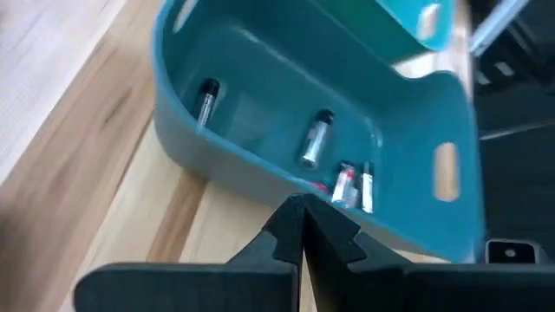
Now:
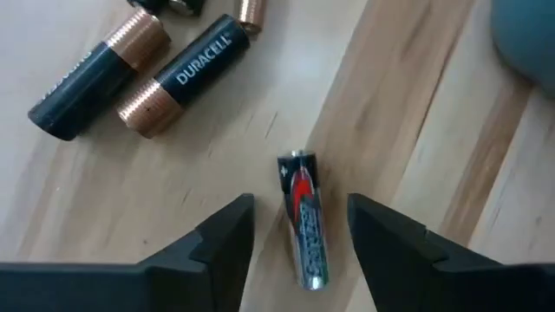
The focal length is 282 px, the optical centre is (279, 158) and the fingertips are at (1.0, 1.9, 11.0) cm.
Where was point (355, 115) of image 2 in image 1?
[49, 176]
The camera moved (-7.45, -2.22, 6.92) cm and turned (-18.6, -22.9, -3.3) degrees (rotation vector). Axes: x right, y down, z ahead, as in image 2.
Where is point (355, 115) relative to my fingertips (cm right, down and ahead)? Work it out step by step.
Match in image 1: (49, 176)
Lens distortion: small
Without the rotation = (49, 176) rotated by (18.6, 22.9, 3.3) degrees = (194, 79)
Shift in x = 194 - 355 = -161 px
Pixels from centre = 194 - 279 = -85 px
Depth = (focal length × move right - pixels from centre × move ahead) / shift = (282 × (-7.45) - (-85) × 6.92) / (-161) = (-2100.9 - (-588.2)) / (-161) = -1512.7 / (-161) = 9.4 cm
Right of the camera = (x - centre x) × depth / focal length = (355 - 279) × 9.4 / 282 = 2.5 cm
Down from the camera = (y - centre y) × depth / focal length = (115 - 158) × 9.4 / 282 = -1.4 cm
Offset = (right, down, depth) - fingertips = (2.5, -1.4, 9.4) - (1.0, 1.9, 11.0) = (1.5, -3.3, -1.6) cm
If I closed now, would that point be between the fingertips? no
